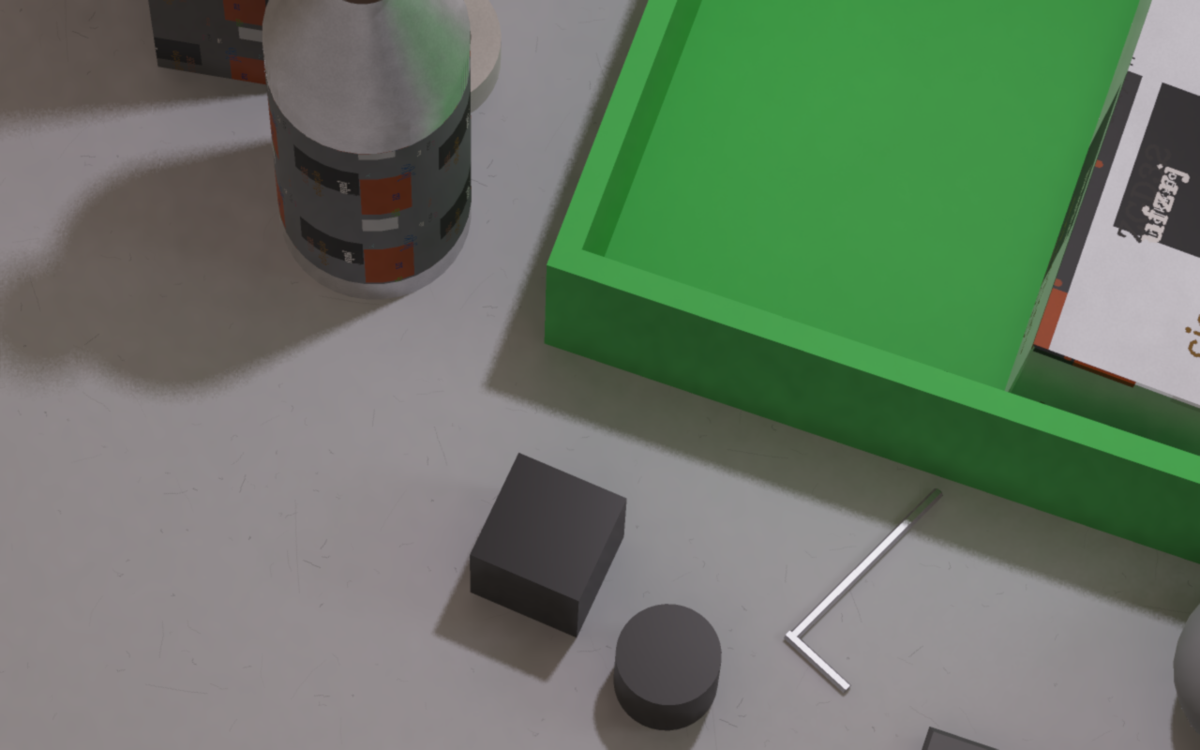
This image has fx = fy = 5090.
What's the range from the camera to the cylinder at (667, 667)?
A: 0.39 m
B: 0.19 m
C: 0.83 m
D: 1.75 m
Answer: D
Does the block at (547, 545) sit beyond the 0.93 m mark from the camera?
A: Yes
B: No
Answer: A
What's the as-the-crow-flies distance from the hex key at (847, 585) to the block at (547, 545)?
A: 0.08 m
B: 0.25 m
C: 0.11 m
D: 0.17 m
Answer: C
